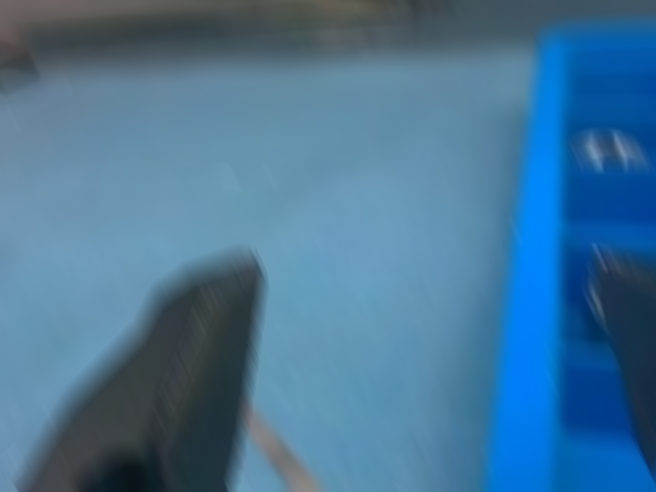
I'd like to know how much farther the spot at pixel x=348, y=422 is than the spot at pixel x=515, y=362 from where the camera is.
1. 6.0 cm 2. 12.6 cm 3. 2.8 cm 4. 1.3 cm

1

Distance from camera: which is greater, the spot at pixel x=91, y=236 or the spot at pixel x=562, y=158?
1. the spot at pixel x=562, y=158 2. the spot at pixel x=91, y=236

2

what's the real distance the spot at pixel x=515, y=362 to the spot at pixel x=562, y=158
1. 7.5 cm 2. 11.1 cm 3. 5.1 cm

2

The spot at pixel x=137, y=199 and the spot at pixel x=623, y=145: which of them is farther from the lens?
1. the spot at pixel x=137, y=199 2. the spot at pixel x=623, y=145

1

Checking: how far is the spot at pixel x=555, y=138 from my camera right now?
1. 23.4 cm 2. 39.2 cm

1

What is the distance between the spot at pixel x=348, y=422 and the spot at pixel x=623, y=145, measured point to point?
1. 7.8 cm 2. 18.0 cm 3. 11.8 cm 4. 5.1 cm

2

